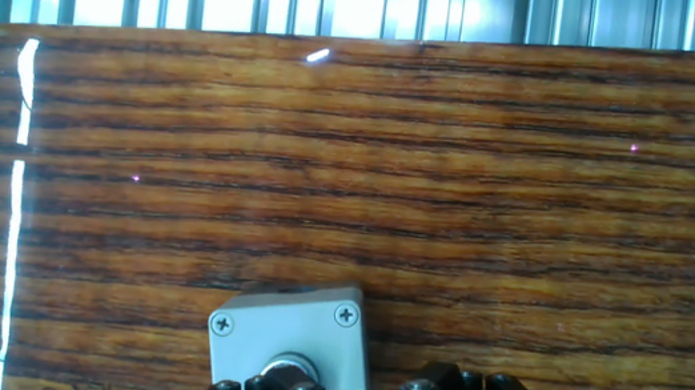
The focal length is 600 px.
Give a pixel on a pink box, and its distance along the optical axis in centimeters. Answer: not in frame
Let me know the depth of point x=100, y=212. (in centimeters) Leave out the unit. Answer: 36.9
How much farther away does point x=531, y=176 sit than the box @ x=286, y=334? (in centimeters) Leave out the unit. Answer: 7.3
